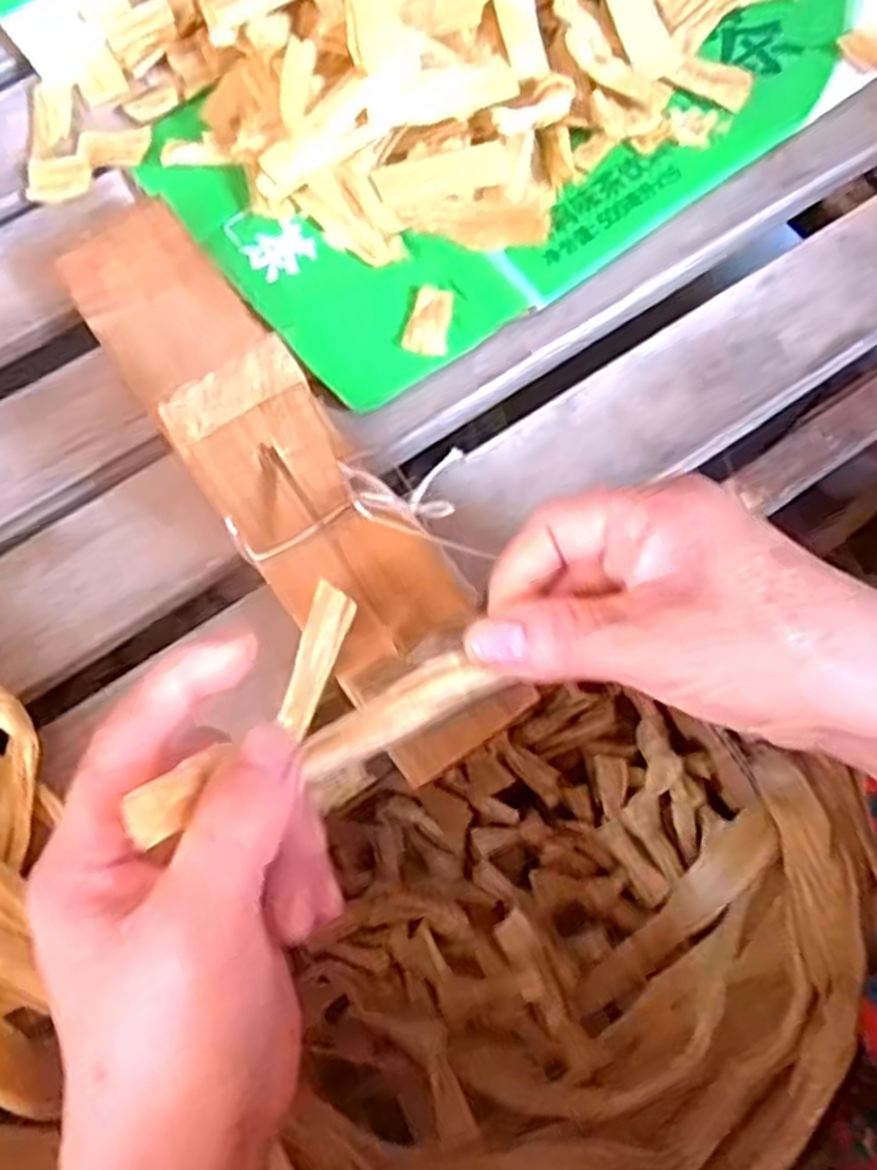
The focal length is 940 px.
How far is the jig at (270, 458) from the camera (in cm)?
34.0
